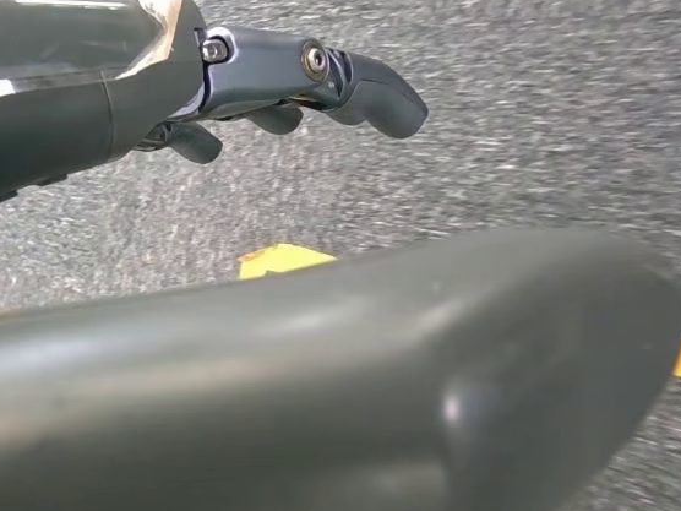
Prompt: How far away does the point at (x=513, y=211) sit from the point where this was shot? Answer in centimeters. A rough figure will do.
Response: It's roughly 44 centimeters from the lens.

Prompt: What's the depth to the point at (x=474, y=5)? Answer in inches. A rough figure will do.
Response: Estimated at 19 inches.

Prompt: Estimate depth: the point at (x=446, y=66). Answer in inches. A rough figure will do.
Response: I'd estimate 19 inches.

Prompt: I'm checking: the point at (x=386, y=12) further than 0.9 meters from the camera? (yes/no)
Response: No

